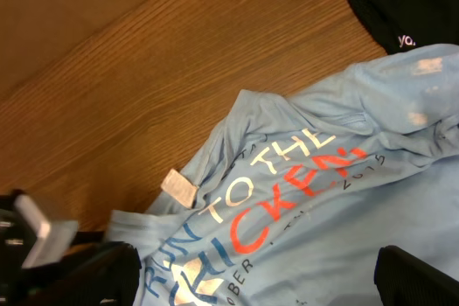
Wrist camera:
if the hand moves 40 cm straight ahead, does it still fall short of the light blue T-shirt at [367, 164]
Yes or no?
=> no
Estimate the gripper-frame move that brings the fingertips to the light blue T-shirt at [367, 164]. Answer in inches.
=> It's 4.4 in to the right, 2.3 in down and 7.5 in forward.
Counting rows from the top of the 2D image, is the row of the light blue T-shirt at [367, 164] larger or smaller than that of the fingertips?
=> The row number is smaller for the light blue T-shirt at [367, 164].
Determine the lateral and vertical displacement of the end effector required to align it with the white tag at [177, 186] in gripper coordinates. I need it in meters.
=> Aligning the claw with the white tag at [177, 186] in the gripper's frame takes 0.096 m to the left and 0.101 m down.
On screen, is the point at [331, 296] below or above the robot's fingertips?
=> In the picture, the point at [331, 296] is below the robot's fingertips.
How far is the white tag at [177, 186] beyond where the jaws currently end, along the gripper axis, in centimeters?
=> The white tag at [177, 186] is 21.8 cm ahead.
